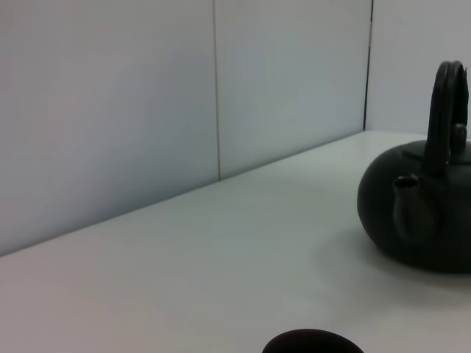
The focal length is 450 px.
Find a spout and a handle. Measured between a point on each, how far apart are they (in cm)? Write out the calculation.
Spout: at (414, 217), depth ~ 28.9 cm
Handle: at (450, 95), depth ~ 31.2 cm
Gap in the image plane ~ 8.9 cm
Depth gap = 31.2 - 28.9 = 2.3 cm
Straight-line distance = sqrt(gap in the image plane**2 + depth gap**2) = sqrt(8.9**2 + 2.3**2) = 9.2 cm
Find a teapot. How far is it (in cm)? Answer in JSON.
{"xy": [414, 198], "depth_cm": 27.6}
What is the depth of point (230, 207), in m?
0.504
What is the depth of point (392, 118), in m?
0.862
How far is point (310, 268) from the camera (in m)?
0.361
